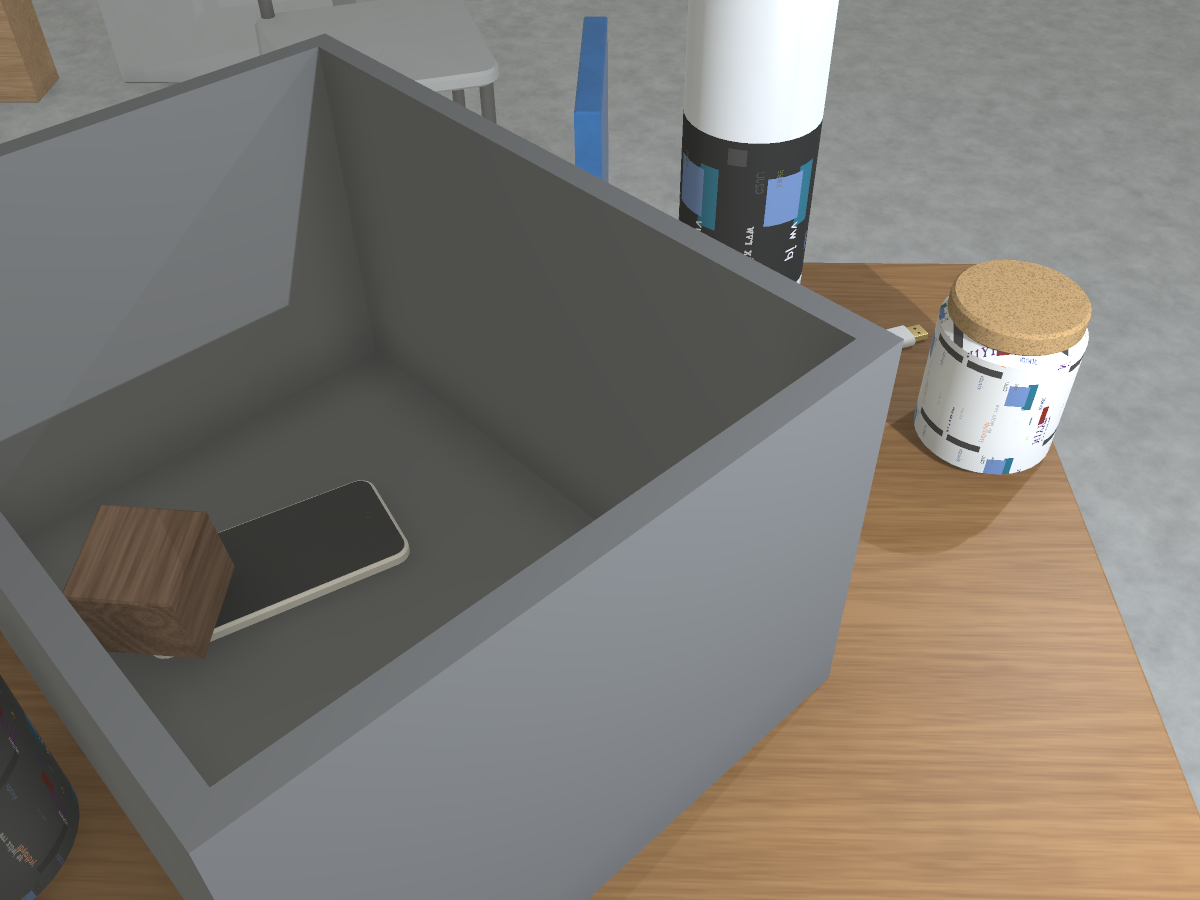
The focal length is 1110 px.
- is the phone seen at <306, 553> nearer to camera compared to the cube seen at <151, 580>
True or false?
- False
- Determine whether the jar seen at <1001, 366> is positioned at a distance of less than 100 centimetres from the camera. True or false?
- True
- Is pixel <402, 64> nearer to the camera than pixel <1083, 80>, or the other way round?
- Pixel <402, 64>
